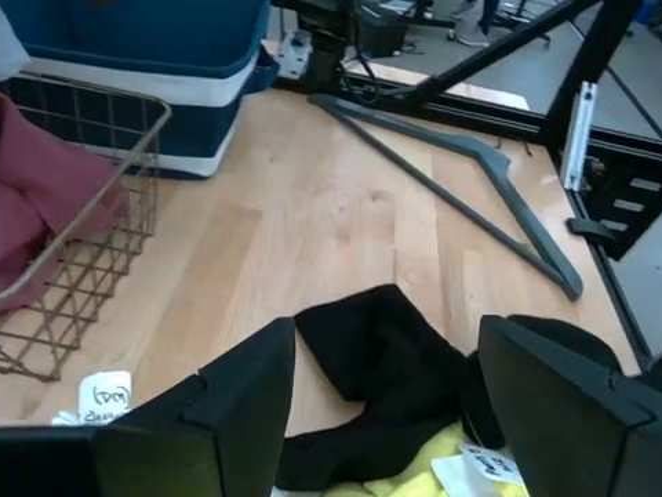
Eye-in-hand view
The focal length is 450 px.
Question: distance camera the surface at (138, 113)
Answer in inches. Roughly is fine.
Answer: Around 16 inches

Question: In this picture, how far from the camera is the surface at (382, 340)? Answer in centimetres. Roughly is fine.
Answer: Around 31 centimetres

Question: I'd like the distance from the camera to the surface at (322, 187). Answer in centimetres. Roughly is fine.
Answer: Around 52 centimetres

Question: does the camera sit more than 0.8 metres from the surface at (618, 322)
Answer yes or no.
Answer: No

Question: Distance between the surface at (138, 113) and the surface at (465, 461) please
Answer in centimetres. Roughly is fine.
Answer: Around 39 centimetres

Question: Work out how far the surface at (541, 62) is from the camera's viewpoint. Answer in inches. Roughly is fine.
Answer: Around 145 inches

